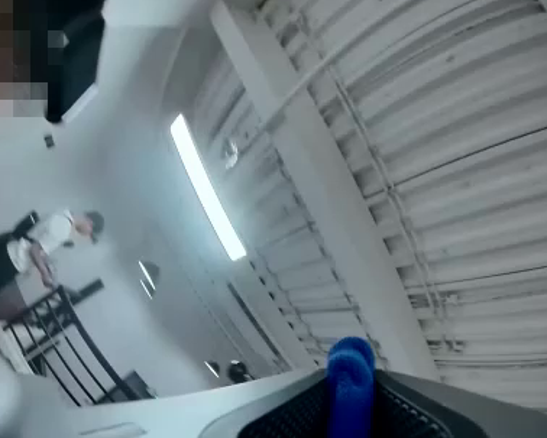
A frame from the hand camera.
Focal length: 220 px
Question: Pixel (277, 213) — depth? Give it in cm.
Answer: 216.6

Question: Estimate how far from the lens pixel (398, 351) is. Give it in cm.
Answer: 114.2

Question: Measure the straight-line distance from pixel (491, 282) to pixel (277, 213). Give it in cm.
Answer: 186.2

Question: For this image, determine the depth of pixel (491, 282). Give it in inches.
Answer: 32.8

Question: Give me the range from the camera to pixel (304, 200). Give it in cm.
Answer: 135.0

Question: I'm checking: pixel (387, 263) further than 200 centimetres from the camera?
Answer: No.

